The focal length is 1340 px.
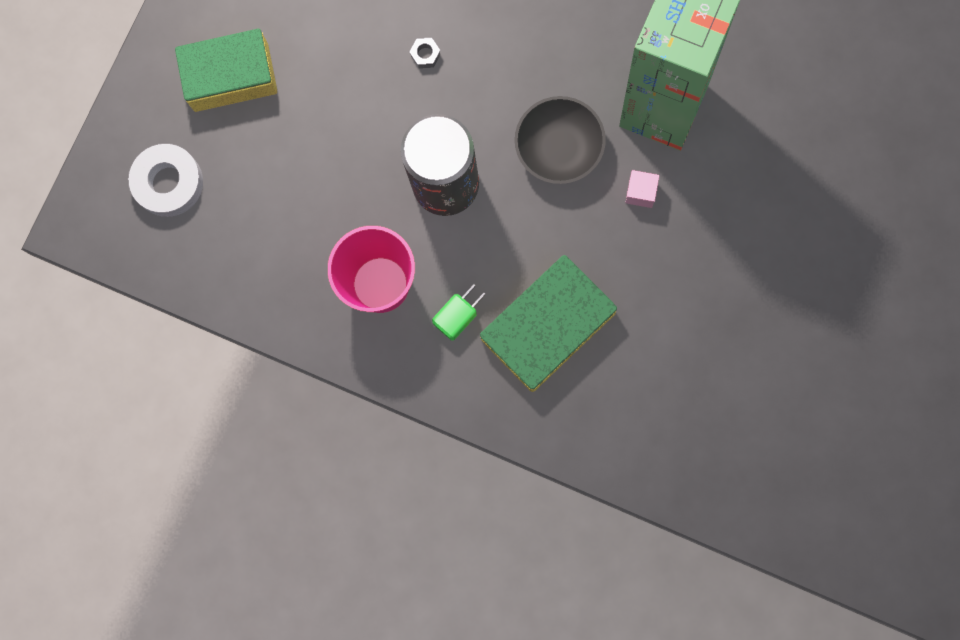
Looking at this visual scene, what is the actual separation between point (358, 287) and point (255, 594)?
35.17 inches

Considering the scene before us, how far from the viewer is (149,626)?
2.041m

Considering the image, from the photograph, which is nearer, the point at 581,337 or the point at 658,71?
the point at 658,71

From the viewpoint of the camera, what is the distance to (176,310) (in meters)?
1.312

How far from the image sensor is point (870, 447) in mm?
1262

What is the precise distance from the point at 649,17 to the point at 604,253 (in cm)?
26.4

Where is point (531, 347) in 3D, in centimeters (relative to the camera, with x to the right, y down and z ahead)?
(4.9, 2.6, 126.5)

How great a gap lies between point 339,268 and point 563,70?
305 millimetres

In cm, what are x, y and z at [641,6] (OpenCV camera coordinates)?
(16.2, -31.4, 134.4)

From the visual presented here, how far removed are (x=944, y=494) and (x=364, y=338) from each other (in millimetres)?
567

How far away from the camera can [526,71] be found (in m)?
1.338

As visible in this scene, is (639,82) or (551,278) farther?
(551,278)

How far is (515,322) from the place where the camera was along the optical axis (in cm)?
126.9

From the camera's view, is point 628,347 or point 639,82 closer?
point 639,82

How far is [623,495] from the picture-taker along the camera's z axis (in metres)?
1.264

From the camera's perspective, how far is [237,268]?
1.316m

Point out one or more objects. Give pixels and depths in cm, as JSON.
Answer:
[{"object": "cup", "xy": [371, 269], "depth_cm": 130.6}, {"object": "block", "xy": [642, 189], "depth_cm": 128.5}]

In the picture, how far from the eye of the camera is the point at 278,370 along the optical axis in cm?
209.9
